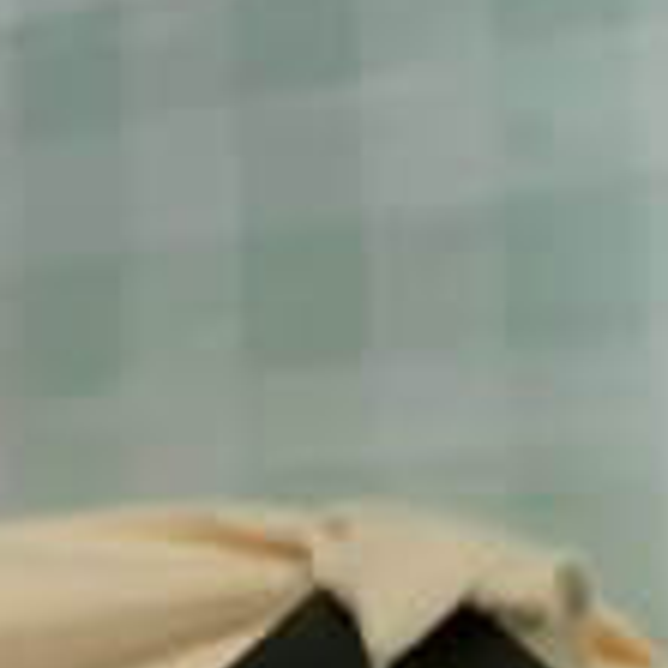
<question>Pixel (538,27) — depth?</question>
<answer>roughly 37.5 cm</answer>
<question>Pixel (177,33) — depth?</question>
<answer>roughly 42.0 cm</answer>
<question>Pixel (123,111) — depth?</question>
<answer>roughly 42.4 cm</answer>
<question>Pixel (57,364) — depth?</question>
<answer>roughly 42.3 cm</answer>
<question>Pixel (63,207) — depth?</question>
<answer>roughly 42.7 cm</answer>
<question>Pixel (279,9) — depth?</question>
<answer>roughly 40.7 cm</answer>
